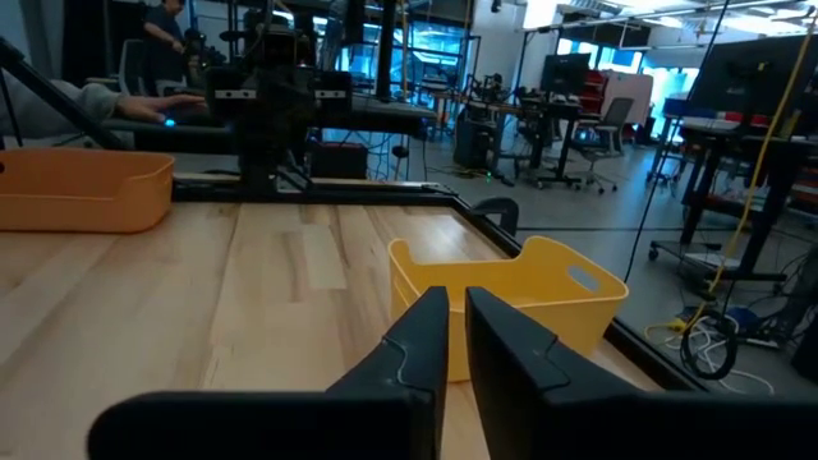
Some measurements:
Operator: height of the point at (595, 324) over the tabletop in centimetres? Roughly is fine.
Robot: 6
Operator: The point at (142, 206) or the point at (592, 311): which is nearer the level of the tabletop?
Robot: point at (142, 206)
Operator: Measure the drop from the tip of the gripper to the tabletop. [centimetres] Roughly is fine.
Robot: 18
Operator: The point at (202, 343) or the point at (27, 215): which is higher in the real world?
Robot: point at (27, 215)
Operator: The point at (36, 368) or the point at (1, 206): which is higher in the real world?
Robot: point at (1, 206)
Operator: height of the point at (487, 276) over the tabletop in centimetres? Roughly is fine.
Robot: 4
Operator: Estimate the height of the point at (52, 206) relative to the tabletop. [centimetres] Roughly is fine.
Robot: 4
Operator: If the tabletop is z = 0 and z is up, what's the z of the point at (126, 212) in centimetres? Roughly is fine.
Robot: 3
